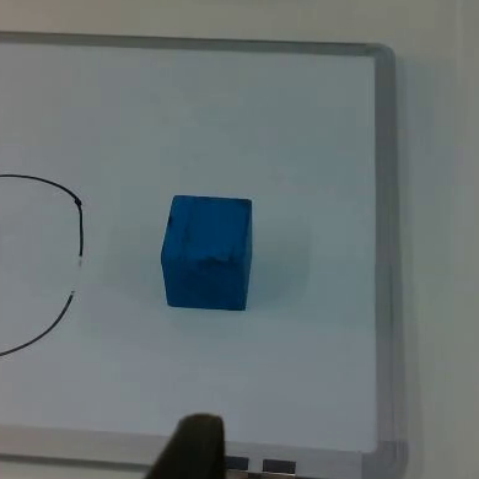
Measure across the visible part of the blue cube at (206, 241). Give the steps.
Real span ≈ 6.7 cm
Edges: (203, 307), (209, 197)
Span in the image = √((209 - 203)² + (307 - 197)²) = 110 px
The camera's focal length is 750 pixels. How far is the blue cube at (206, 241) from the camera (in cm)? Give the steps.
Depth = focal length · real span / span in the image = 750 · 6.7 / 110 = 45.7 cm
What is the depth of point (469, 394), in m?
0.42
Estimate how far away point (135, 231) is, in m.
0.50
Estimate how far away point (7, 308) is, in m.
0.47
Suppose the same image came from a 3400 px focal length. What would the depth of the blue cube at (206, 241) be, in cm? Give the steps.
Depth = focal length · real span / span in the image = 3400 · 6.7 / 110 = 207.1 cm
